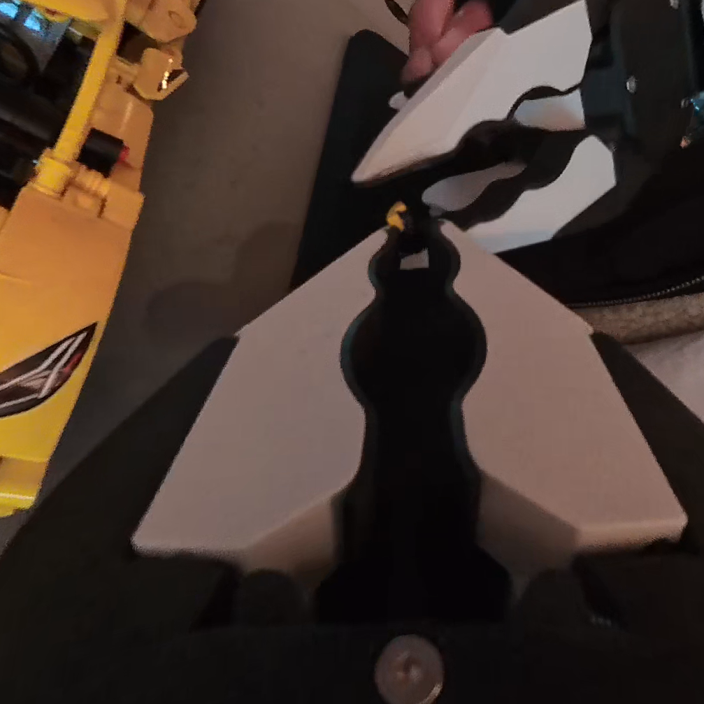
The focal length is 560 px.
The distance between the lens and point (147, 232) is 20.9 cm.
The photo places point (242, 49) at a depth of 30.1 cm.
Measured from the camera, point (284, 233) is 26.0 cm away.
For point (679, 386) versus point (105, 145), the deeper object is point (679, 386).
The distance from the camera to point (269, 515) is 7.1 cm.
